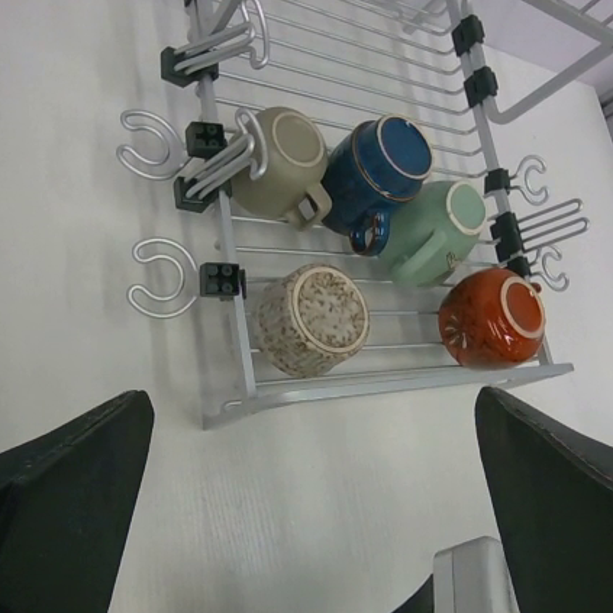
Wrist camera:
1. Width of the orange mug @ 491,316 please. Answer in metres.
roughly 0.082 metres
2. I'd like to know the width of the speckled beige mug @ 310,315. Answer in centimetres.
roughly 7.6 centimetres
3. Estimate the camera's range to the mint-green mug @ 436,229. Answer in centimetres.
roughly 42.3 centimetres
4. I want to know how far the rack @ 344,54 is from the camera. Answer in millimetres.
roughly 569 millimetres
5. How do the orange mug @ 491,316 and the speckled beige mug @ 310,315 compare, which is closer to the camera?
the speckled beige mug
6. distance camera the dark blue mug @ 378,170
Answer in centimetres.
roughly 37.7 centimetres
